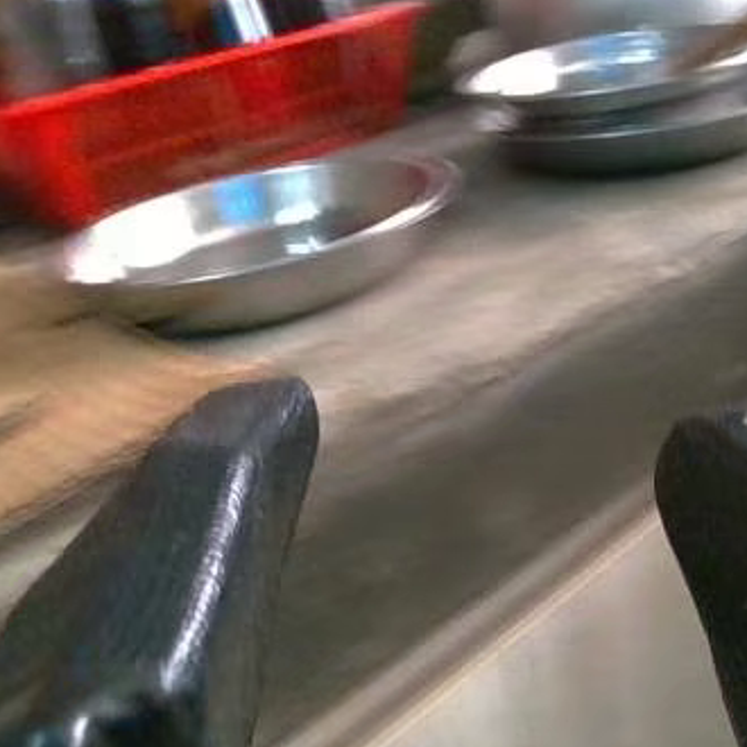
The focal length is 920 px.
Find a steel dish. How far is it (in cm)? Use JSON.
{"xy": [243, 236], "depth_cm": 44.2}
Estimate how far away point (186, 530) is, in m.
0.067
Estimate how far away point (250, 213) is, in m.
0.450
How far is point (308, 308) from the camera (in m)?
0.344
